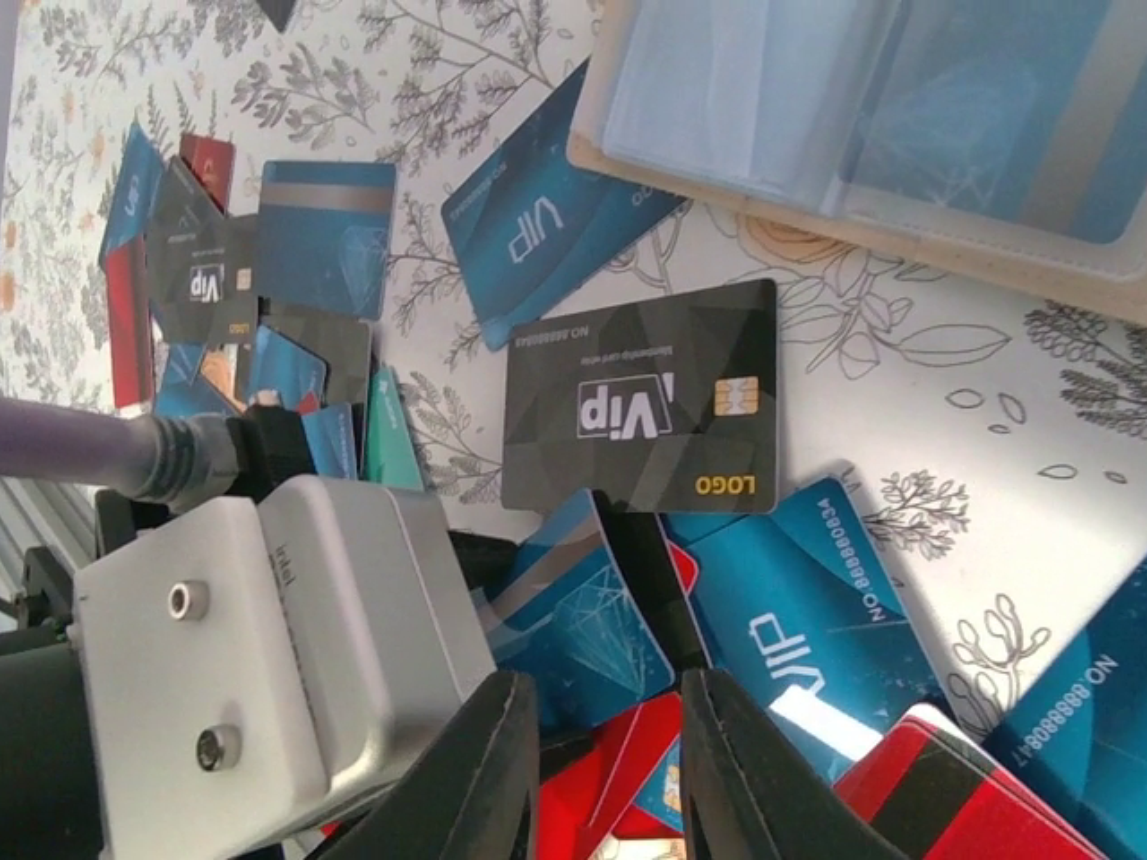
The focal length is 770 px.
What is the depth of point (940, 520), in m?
0.154
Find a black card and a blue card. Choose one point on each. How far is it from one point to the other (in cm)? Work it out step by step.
Black card: pixel (640, 380), depth ≈ 19.6 cm
Blue card: pixel (540, 215), depth ≈ 22.1 cm
Difference across the image ≈ 5.6 cm
Depth difference = 22.1 − 19.6 = 2.5 cm
Distance = √(difference across the image² + depth difference²) = √(5.6² + 2.5²) = 6.1 cm
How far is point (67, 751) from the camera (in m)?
0.130
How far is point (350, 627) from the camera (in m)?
0.098
